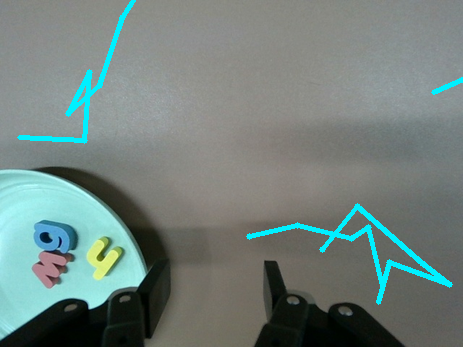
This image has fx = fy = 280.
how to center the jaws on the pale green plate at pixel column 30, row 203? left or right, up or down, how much left: 16.7 cm, then up: 3.2 cm
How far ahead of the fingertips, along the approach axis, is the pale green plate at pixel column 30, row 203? ~8.0 cm
